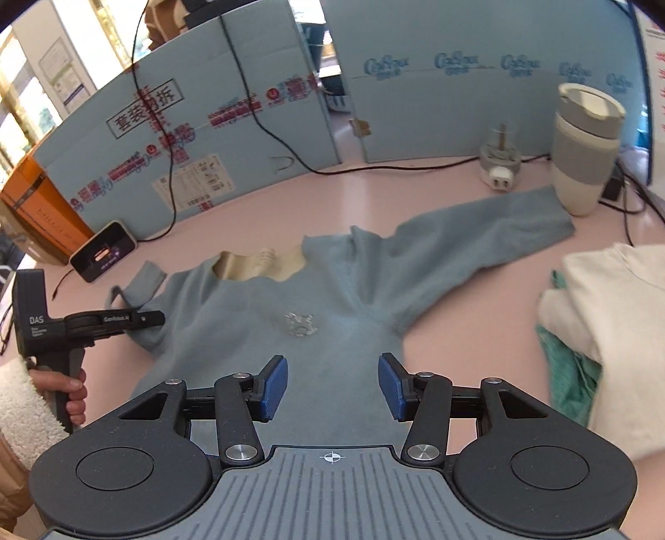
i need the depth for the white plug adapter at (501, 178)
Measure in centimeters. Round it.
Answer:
The depth is 32 centimeters.
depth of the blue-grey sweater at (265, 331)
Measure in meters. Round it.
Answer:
The camera is 0.31 meters from the blue-grey sweater at (265, 331).
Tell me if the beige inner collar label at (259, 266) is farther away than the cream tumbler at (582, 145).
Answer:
Yes.
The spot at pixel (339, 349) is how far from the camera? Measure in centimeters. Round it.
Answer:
I'd estimate 28 centimeters.
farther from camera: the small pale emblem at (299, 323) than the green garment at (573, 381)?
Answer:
Yes.
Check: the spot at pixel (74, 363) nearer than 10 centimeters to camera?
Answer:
No.
